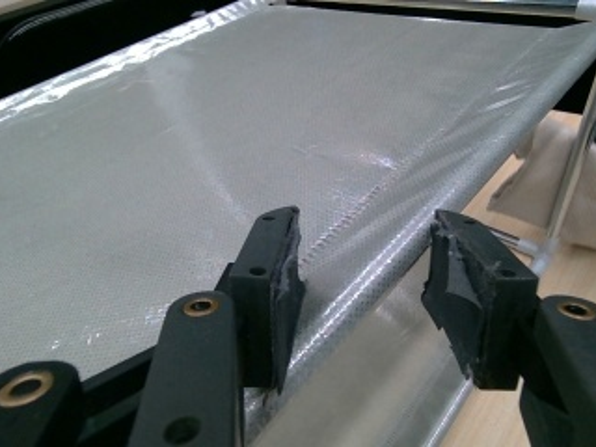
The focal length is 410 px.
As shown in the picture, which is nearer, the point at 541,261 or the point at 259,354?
the point at 259,354

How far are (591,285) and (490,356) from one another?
0.286 m

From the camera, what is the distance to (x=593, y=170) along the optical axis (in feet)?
0.887

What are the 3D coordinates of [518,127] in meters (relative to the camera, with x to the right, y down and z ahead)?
(0.088, -0.038, 0.154)

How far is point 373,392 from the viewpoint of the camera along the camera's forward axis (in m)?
0.267

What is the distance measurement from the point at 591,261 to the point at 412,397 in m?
0.187

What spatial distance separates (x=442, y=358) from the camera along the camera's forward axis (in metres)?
0.273

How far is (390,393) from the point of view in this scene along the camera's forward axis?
264mm

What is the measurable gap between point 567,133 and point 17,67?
1023 mm

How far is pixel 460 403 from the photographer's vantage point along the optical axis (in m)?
0.249

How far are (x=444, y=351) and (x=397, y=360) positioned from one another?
0.110 ft

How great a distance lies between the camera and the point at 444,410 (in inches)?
9.79

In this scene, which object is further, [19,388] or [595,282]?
[595,282]

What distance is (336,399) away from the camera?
26.9cm

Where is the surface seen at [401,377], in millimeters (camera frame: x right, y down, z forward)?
(71, 105, 271)

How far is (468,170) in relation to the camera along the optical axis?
0.131 meters

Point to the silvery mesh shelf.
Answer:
(168, 140)

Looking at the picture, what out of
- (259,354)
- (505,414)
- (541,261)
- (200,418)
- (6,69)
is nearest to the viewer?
(200,418)
